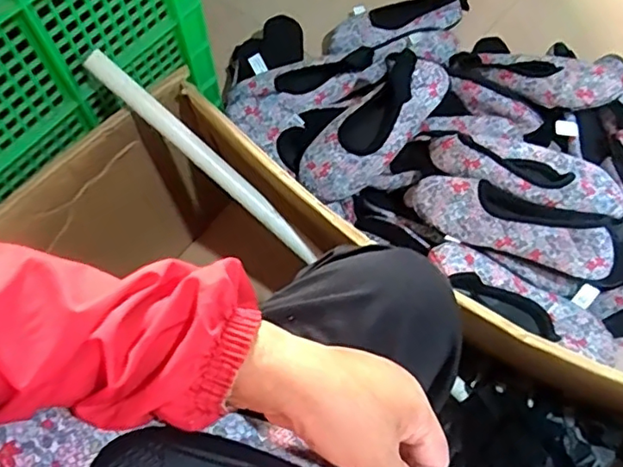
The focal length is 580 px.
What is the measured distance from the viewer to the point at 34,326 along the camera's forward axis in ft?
1.013

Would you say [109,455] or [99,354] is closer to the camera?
[99,354]

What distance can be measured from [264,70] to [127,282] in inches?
26.74

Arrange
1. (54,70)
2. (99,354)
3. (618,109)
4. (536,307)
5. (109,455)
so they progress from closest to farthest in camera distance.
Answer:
(99,354)
(109,455)
(54,70)
(536,307)
(618,109)

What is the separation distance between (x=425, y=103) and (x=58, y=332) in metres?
0.631

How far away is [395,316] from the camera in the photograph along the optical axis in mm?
405

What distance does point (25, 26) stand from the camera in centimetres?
55.0

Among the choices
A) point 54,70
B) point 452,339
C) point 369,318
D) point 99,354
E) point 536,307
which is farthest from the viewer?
point 536,307

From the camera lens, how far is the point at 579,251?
2.350ft

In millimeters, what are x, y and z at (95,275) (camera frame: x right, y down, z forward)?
(-121, 23, 334)

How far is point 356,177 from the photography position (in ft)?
2.663

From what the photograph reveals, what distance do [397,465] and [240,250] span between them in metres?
0.664

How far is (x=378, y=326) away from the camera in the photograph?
1.329ft

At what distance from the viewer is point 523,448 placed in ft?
2.233

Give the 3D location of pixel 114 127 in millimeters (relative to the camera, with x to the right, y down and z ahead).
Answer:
(-214, -115, 647)

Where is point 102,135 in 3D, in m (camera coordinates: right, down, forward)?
(-0.225, -0.105, 0.641)

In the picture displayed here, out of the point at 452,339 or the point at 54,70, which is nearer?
the point at 452,339

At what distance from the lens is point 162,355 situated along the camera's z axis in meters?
0.311

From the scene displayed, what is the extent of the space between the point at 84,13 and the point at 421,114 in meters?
0.443

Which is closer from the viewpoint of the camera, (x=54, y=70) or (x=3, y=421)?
(x=3, y=421)

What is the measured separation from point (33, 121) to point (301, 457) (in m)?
0.460

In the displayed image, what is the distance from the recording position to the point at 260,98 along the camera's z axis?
34.83 inches

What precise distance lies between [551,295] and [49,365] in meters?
0.621
